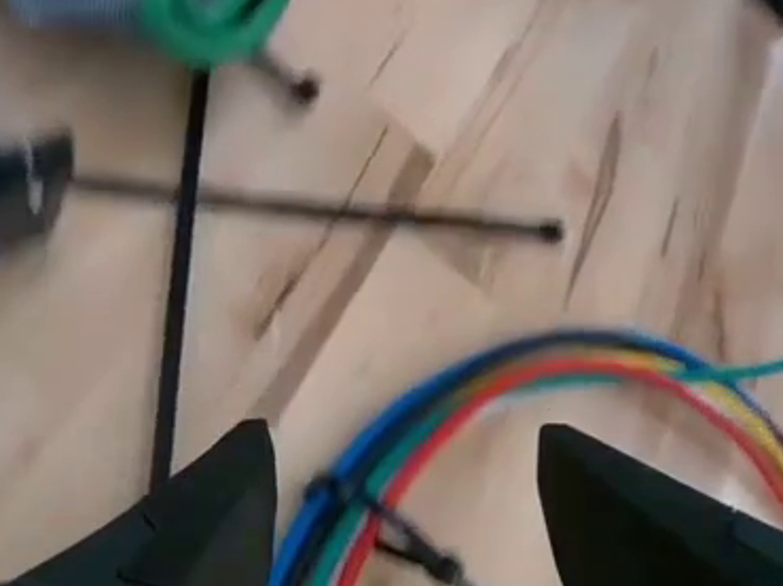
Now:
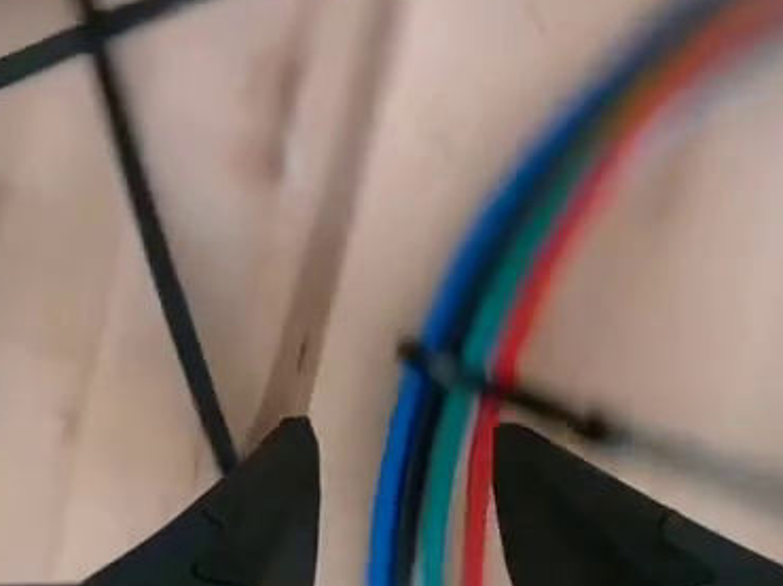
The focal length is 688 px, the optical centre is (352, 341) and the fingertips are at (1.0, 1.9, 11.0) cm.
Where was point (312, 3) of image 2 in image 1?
[316, 249]
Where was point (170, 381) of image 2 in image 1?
[131, 445]
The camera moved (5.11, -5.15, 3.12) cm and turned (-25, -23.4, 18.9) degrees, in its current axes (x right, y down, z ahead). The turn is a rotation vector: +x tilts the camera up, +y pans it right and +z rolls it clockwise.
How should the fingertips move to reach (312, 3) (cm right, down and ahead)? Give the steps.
Same point in image 1: (316, 249)
Lens distortion: small
Corrected for the turn = (316, 249) rotated by (25, 23.4, -18.9) degrees = (532, -146)
Shift in x = 532 − 312 = 220 px
Pixels from centre = 532 − 352 = 180 px
Depth = (focal length × move right − pixels from centre × move ahead) ÷ shift = (688 × 5.11 − 180 × 3.12) ÷ 220 = (3515.68 − 561.6) ÷ 220 = 2954.08 ÷ 220 = 13.4 cm
Right of the camera = (x − centre x) × depth ÷ focal length = (312 − 352) × 13.4 ÷ 688 = -0.8 cm
Down from the camera = (y − centre y) × depth ÷ focal length = (3 − 341) × 13.4 ÷ 688 = -6.6 cm
From the fingertips = (right, down, depth) − fingertips = (-0.8, -6.6, 13.4) − (1.0, 1.9, 11.0) = (-1.8, -8.5, 2.4) cm
Is that point where the fingertips would close? no
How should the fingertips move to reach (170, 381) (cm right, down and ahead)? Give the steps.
Same point in image 1: (131, 445)
Lens distortion: small
Corrected for the turn = (131, 445) rotated by (25, 23.4, -18.9) degrees = (412, 161)
Shift in x = 412 − 170 = 242 px
Pixels from centre = 412 − 352 = 60 px
Depth = (focal length × move right − pixels from centre × move ahead) ÷ shift = (688 × 5.11 − 60 × 3.12) ÷ 242 = (3515.68 − 187.2) ÷ 242 = 3328.48 ÷ 242 = 13.8 cm
Right of the camera = (x − centre x) × depth ÷ focal length = (170 − 352) × 13.8 ÷ 688 = -3.7 cm
Down from the camera = (y − centre y) × depth ÷ focal length = (381 − 341) × 13.8 ÷ 688 = 0.8 cm
From the fingertips = (right, down, depth) − fingertips = (-3.7, 0.8, 13.8) − (1.0, 1.9, 11.0) = (-4.7, -1.1, 2.8) cm
Is that point where the fingertips would close? no
